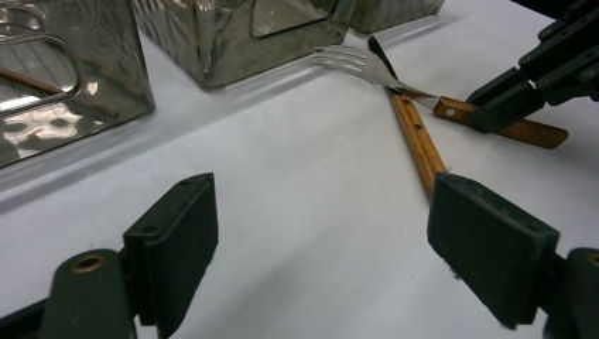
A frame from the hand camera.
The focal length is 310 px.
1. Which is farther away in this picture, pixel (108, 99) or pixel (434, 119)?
Pixel (434, 119)
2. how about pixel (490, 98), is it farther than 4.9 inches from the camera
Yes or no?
Yes
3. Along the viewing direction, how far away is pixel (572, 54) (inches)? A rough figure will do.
About 8 inches
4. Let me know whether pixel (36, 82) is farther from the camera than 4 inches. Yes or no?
Yes
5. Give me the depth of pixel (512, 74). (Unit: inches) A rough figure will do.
About 9 inches
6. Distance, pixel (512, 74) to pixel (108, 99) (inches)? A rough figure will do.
About 10 inches
